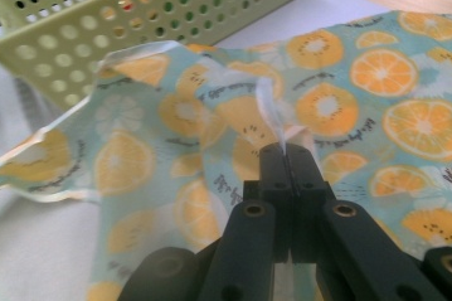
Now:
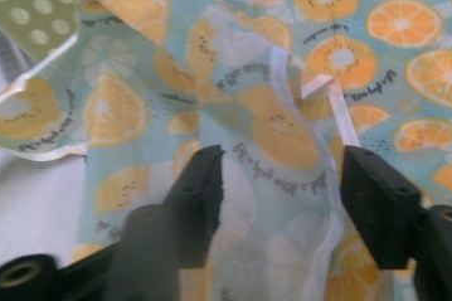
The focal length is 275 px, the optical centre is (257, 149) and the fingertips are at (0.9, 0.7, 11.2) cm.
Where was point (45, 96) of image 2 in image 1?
[59, 145]
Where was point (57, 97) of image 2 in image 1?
[69, 146]
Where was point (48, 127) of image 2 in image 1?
[57, 172]
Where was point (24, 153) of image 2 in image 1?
[31, 194]
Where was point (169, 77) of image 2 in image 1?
[172, 123]
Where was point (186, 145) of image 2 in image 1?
[187, 187]
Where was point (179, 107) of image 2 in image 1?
[181, 151]
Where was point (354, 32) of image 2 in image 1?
[339, 80]
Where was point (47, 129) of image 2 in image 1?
[56, 173]
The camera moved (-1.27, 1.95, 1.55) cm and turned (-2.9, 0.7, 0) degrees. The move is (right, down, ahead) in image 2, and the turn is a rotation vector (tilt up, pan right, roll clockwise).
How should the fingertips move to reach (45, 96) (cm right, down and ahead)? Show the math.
Match in image 1: (59, 145)
Lens distortion: small
Corrected for the turn = (59, 145) rotated by (2.9, -0.7, 0) degrees = (53, 131)
Shift in y = 131 - 96 = 35 px
Pixels from centre = 131 - 149 = -18 px
Depth = (focal length * move down - pixels from centre * move ahead) / shift = (275 * 1.95 - (-18) * 1.55) / 35 = (536.25 - (-27.9)) / 35 = 564.15 / 35 = 16.1 cm
Right of the camera = (x - centre x) * depth / focal length = (45 - 257) * 16.1 / 275 = -12.4 cm
Down from the camera = (y - centre y) * depth / focal length = (96 - 149) * 16.1 / 275 = -3.1 cm
Offset = (right, down, depth) - fingertips = (-12.4, -3.1, 16.1) - (0.9, 0.7, 11.2) = (-13.3, -3.8, 4.9) cm
Between the fingers? no
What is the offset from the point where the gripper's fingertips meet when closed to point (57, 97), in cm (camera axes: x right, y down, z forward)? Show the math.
Match in image 1: (69, 146)
Lens distortion: small
Corrected for the turn = (69, 146) rotated by (2.9, -0.7, 0) degrees = (64, 132)
Shift in y = 132 - 97 = 35 px
Pixels from centre = 132 - 149 = -17 px
Depth = (focal length * move down - pixels from centre * move ahead) / shift = (275 * 1.95 - (-17) * 1.55) / 35 = (536.25 - (-26.35)) / 35 = 562.6 / 35 = 16.1 cm
Right of the camera: about -11.9 cm
Down from the camera: about -3.1 cm
Offset = (right, down, depth) - fingertips = (-11.9, -3.1, 16.1) - (0.9, 0.7, 11.2) = (-12.8, -3.8, 4.9) cm
Between the fingers? no
